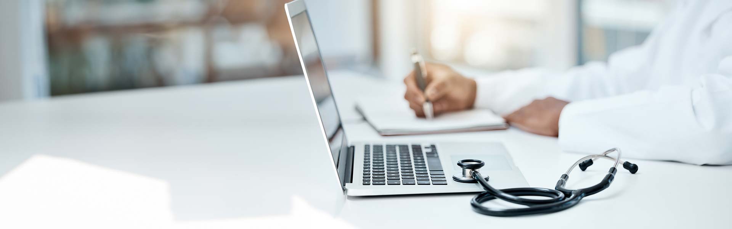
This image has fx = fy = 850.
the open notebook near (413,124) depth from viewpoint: 1.6 m
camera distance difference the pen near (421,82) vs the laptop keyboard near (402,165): 0.4 m
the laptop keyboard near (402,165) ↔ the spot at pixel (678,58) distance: 0.6 m
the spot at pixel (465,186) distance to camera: 1.2 m
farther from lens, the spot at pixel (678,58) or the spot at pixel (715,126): the spot at pixel (678,58)
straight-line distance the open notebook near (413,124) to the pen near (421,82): 0.1 m
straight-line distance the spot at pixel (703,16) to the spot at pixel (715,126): 0.3 m
